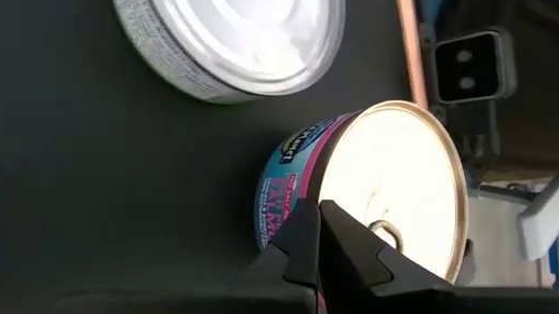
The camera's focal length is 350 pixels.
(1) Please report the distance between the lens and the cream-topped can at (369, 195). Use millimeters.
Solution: 121 millimetres.
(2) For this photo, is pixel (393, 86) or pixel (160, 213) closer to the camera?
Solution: Pixel (160, 213).
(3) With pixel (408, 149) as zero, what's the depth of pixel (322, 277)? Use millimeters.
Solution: -44 millimetres.
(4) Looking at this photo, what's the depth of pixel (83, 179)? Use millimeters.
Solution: 119 millimetres.
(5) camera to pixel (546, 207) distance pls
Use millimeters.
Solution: 638 millimetres.
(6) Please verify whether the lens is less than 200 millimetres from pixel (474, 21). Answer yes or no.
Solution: No.
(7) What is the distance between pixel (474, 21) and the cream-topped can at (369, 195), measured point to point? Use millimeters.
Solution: 619 millimetres.
